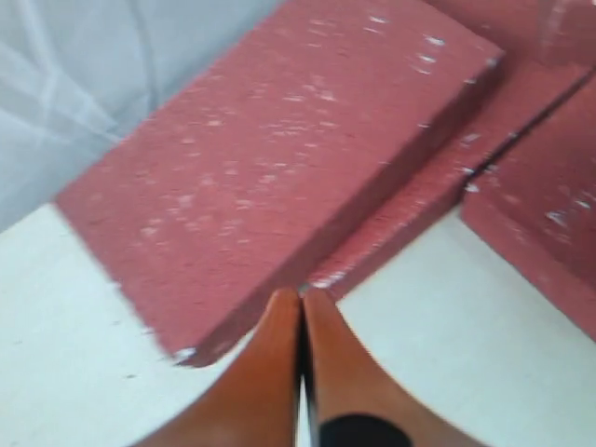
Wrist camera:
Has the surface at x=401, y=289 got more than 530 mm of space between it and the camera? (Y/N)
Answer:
N
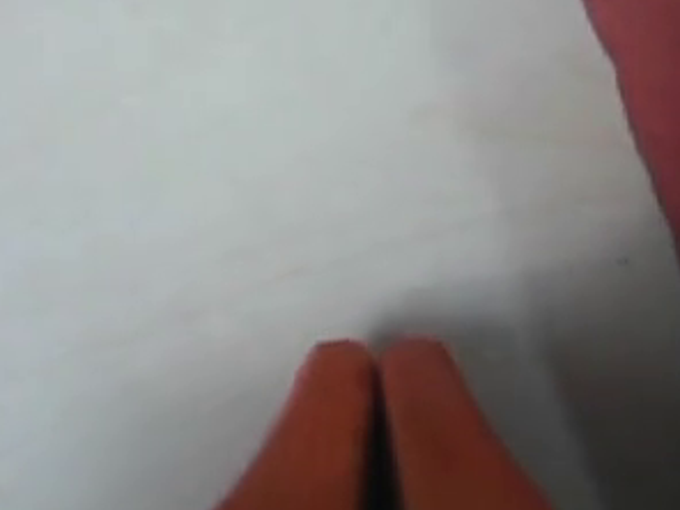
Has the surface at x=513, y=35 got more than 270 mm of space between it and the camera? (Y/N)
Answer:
N
